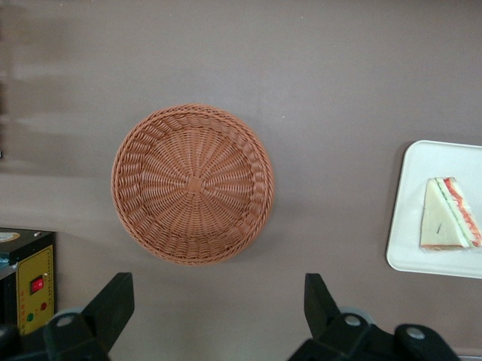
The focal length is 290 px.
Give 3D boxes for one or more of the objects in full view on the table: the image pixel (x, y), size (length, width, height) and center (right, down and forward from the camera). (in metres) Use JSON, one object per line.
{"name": "brown wicker basket", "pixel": [192, 183], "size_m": [0.282, 0.282, 0.055], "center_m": [-0.086, 0.009, 0.552]}

